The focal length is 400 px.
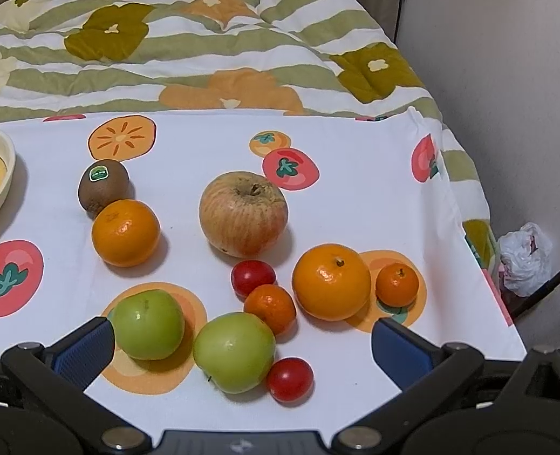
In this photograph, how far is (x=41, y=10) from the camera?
1010 millimetres

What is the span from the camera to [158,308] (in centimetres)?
26.4

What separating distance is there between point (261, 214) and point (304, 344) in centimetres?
10.7

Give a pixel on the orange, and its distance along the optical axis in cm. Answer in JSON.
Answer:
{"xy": [125, 233], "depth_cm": 30.7}

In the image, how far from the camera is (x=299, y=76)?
82.7cm

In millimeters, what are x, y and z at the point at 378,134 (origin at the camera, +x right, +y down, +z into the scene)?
(123, -114, 479)

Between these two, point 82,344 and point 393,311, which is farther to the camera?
point 393,311

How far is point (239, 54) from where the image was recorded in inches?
34.02

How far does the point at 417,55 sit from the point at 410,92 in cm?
61.0

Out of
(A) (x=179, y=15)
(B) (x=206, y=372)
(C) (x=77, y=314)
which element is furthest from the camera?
(A) (x=179, y=15)

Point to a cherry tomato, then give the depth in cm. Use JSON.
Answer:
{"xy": [252, 276], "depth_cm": 31.5}

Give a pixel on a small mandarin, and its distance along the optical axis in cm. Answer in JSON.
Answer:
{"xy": [270, 307], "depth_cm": 28.9}

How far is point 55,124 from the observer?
44.8cm

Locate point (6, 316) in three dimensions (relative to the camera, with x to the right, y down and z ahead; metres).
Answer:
(-0.236, 0.079, 0.284)

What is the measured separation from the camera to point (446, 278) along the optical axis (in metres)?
0.318

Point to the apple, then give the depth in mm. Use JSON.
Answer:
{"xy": [243, 212], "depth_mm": 305}

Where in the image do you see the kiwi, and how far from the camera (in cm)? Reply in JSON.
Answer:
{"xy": [102, 184], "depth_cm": 34.1}

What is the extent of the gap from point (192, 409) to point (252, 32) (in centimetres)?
87.1

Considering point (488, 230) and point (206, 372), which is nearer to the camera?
point (206, 372)

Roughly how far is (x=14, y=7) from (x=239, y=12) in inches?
32.15

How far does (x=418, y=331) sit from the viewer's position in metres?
0.320

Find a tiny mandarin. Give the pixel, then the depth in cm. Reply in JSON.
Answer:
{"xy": [396, 284], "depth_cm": 31.9}

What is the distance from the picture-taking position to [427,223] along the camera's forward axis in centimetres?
37.6
